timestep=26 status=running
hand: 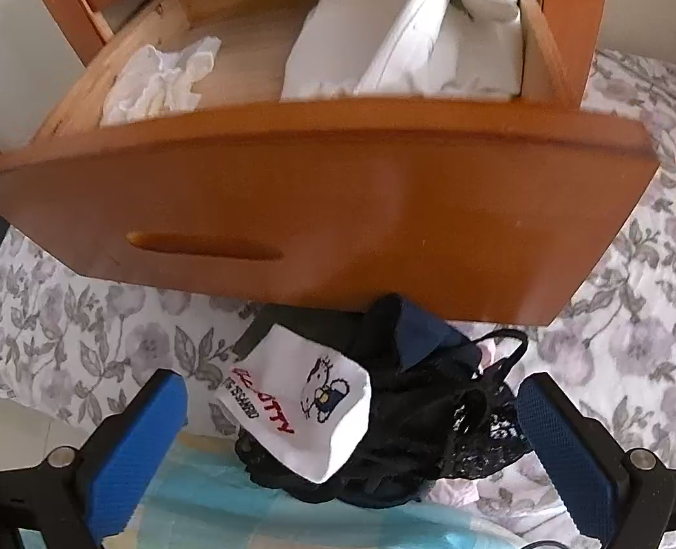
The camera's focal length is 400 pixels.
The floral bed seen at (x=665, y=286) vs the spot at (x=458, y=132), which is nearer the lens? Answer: spot at (x=458, y=132)
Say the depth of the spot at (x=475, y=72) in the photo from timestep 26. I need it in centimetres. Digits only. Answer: 23
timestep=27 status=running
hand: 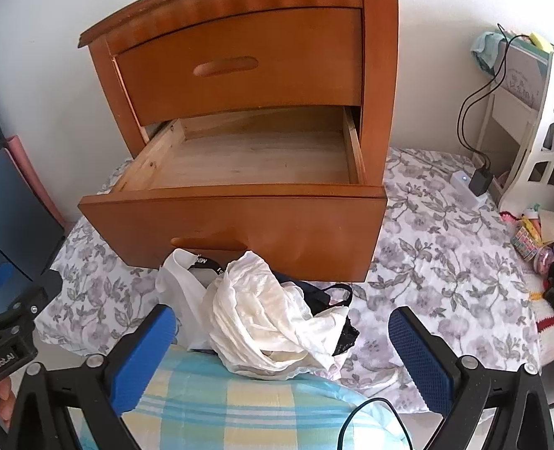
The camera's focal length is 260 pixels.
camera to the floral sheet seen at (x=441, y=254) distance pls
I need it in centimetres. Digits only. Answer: 45
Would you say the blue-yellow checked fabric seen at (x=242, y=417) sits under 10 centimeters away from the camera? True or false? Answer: False
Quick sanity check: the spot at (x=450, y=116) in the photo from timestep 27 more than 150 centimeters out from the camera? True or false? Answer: False
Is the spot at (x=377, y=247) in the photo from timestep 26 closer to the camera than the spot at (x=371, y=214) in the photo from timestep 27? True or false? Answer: True
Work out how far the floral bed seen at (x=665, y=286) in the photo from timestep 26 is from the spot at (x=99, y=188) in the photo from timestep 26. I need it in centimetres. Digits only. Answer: 48
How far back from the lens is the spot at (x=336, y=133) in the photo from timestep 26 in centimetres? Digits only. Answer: 11
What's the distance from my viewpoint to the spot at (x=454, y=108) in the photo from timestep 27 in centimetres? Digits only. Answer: 58
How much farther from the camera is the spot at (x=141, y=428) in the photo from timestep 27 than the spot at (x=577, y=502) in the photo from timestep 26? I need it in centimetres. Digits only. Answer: 9
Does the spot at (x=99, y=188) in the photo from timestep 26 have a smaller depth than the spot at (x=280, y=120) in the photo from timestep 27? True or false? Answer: True
